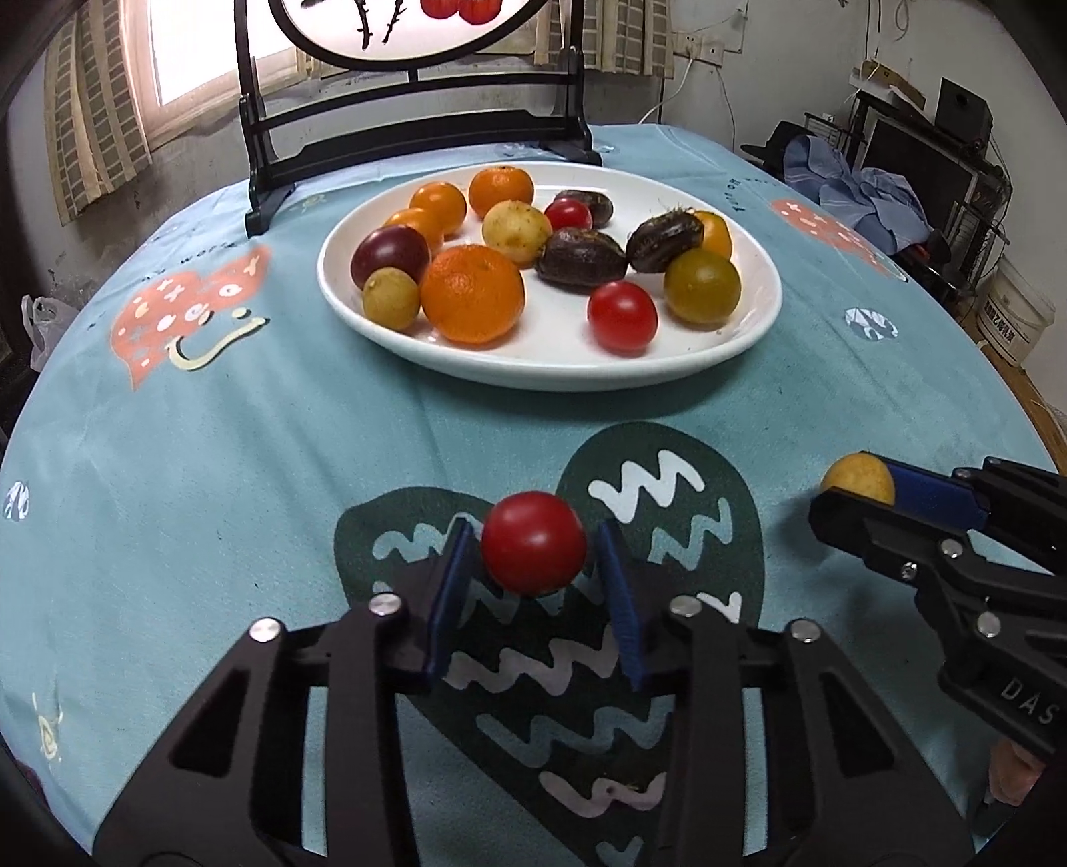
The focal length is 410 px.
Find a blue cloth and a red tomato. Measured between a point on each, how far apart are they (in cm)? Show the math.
Blue cloth: at (279, 516), depth ≈ 12.6 cm
Red tomato: at (531, 534), depth ≈ 10.6 cm
Gap across the image ≈ 9.2 cm
Depth gap = 12.6 - 10.6 = 2.0 cm
Total distance = sqrt(gap across the image^2 + depth gap^2) = sqrt(9.2^2 + 2.0^2) = 9.4 cm
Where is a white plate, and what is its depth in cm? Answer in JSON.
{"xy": [542, 368], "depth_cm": 12.6}
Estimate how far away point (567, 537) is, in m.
0.108
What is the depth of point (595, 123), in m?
0.873
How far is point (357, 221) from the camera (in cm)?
21.7
